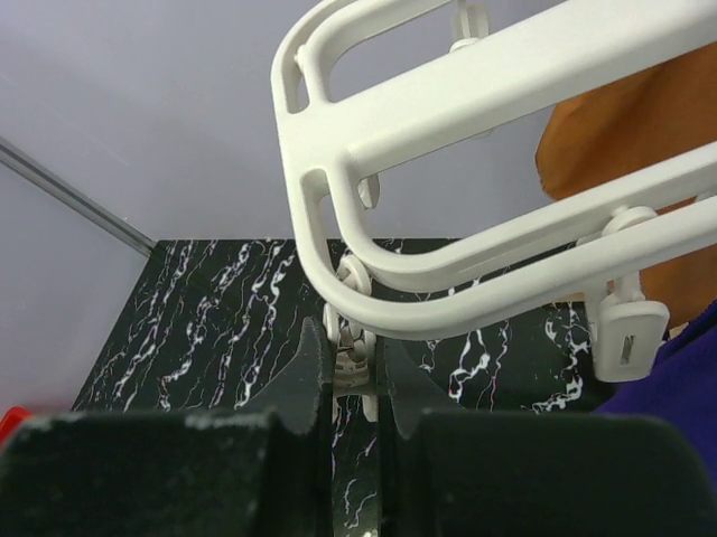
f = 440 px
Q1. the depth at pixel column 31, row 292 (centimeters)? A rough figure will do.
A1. The camera is 80cm from pixel column 31, row 292.

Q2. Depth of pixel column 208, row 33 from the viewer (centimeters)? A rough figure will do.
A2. I'd estimate 43cm.

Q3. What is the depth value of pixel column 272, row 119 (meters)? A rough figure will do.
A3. It's about 0.52m away.

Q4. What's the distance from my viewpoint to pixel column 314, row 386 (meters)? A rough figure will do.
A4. Estimated at 0.09m.

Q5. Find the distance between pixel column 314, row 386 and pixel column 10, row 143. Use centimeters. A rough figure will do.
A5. roughly 91cm

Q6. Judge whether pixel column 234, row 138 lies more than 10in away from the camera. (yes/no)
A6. Yes.

